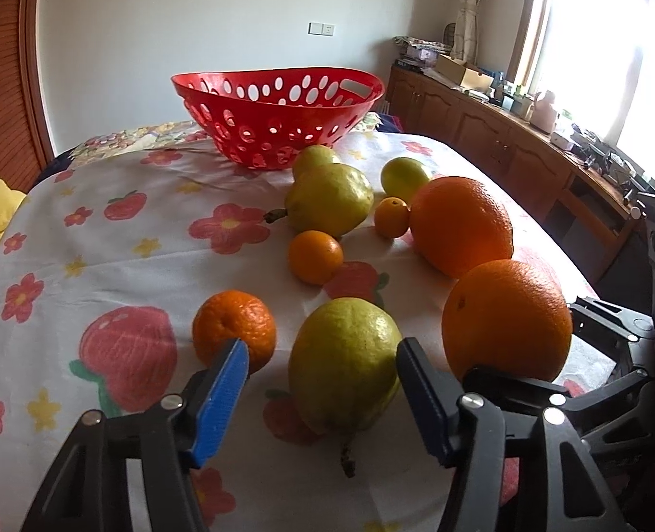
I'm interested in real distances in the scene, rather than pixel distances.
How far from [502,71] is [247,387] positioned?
208.8cm

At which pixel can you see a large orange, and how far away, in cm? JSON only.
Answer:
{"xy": [507, 319], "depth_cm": 11.5}

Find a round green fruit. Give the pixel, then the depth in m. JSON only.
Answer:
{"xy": [404, 177], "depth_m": 0.271}

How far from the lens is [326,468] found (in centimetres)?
12.4

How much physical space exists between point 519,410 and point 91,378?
228 millimetres

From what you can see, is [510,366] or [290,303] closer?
[510,366]

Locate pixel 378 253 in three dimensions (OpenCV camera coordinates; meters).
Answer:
(0.041, -0.010, 0.238)

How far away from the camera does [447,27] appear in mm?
1548

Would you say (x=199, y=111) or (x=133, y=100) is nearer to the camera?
(x=199, y=111)

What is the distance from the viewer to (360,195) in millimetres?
214

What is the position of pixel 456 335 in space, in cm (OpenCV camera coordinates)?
(6.4, 3.4, 13.3)

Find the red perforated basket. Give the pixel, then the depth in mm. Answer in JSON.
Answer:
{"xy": [279, 93], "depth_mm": 381}

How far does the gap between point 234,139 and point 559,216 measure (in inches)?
56.20

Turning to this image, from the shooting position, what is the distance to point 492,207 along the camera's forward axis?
0.186 m

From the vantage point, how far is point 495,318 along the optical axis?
0.118m

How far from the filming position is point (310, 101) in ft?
1.259

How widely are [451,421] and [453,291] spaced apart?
0.092 m

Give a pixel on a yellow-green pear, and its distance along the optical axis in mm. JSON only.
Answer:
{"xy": [344, 367], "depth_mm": 103}

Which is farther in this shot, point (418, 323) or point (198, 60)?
point (198, 60)

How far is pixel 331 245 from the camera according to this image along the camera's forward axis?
19.6cm

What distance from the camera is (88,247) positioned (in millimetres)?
196
